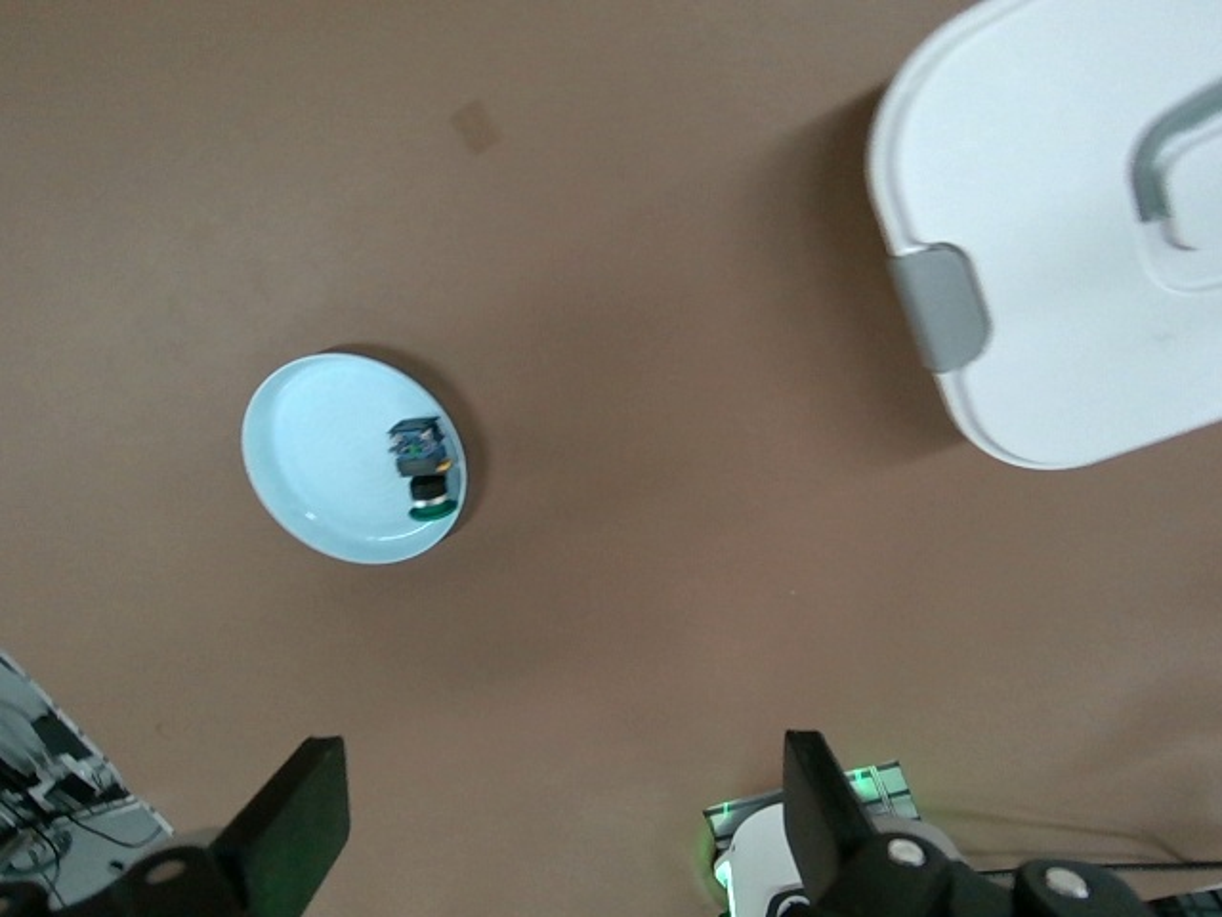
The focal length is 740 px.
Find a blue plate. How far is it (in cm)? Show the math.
Pixel: (335, 469)
Endpoints: (270, 374), (438, 542)
Apparent size = √((438 − 270)² + (542 − 374)²) = 238 px
Actual size ≈ 18.7 cm
Distance = focal length × actual size / apparent size = 740 × 18.7 / 238 = 58.1 cm
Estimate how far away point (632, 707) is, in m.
0.69
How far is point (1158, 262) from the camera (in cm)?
35.3
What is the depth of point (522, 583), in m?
0.65
